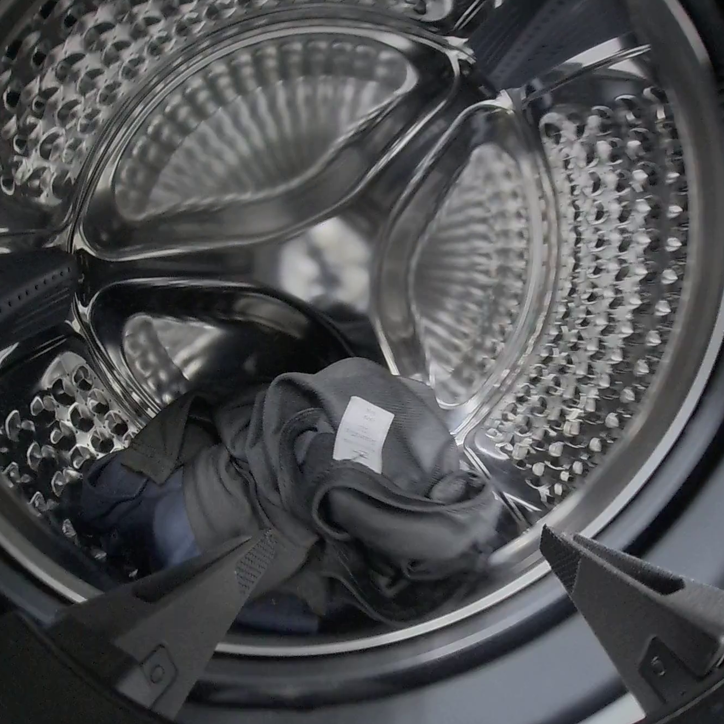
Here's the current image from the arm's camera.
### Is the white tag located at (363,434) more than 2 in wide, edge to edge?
no

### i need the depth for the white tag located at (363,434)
Around 12.3 cm.

